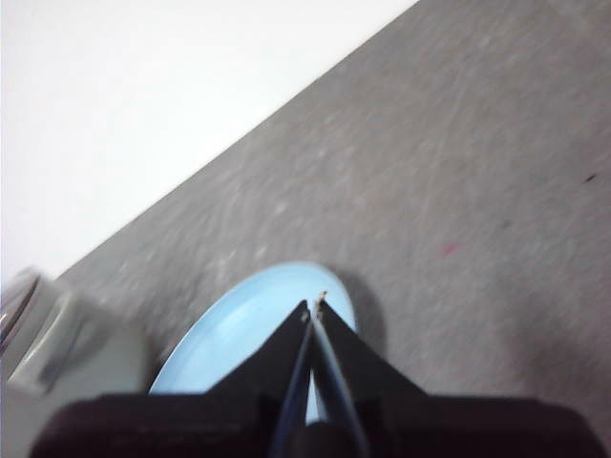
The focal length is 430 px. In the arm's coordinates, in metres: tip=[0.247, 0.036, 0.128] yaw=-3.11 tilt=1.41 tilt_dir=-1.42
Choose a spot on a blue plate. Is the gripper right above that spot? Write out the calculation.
Blue plate: pixel (244, 317)
Spot straight below the gripper: below the picture
Gap right in the picture ≈ -0.146 m
Gap up in the picture ≈ 0.170 m
Picture right, in the arm's axes = (cos(yaw), sin(yaw)) = (cos(-3.11), sin(-3.11)) = (-1.000, -0.032)
Picture up, in the arm's axes = (-sin(yaw), cos(yaw)) = (0.032, -1.000)
Move = gap right × picture right + gap up × picture up = -0.146 × (-1.000, -0.032) + 0.170 × (0.032, -1.000) = (0.151, -0.165) m
Target = tip + move = (0.247, 0.036) + (0.151, -0.165) = (0.398, -0.129) m
Length of the move = √(0.151² + (-0.165)²) = 0.224 m
Lined up (within 0.02 m)? 0.224 ≥ 0.02, so no
